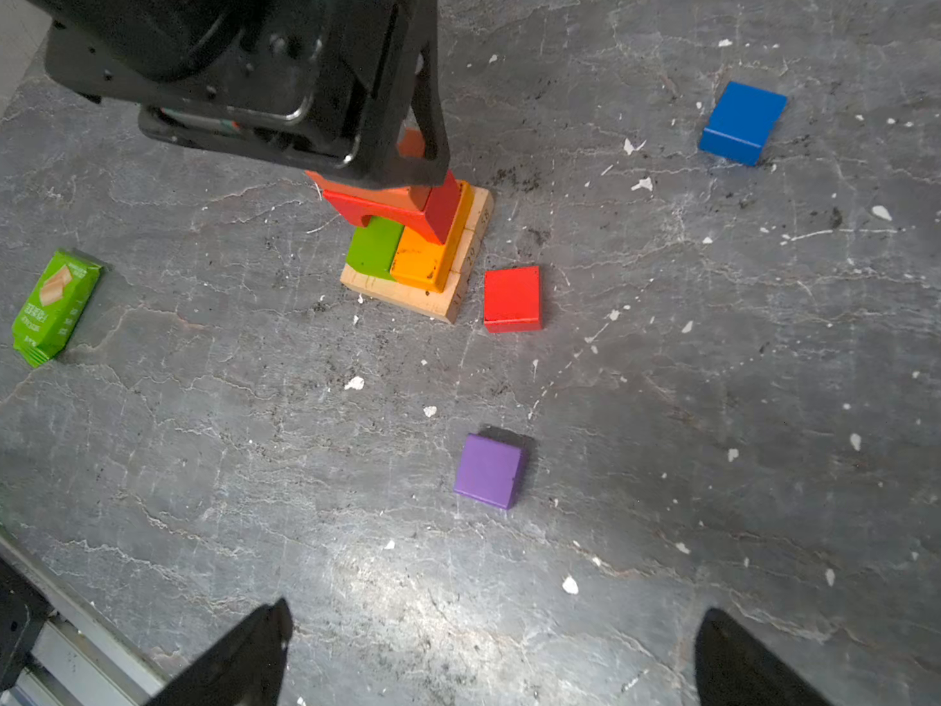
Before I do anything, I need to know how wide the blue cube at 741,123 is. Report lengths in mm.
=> Approximately 30 mm.
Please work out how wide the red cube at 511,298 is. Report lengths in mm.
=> Probably around 31 mm.
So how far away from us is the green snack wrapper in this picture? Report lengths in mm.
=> 323 mm or so.
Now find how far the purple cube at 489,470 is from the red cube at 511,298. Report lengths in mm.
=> Somewhere around 86 mm.
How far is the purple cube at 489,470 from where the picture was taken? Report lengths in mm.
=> It's 217 mm away.
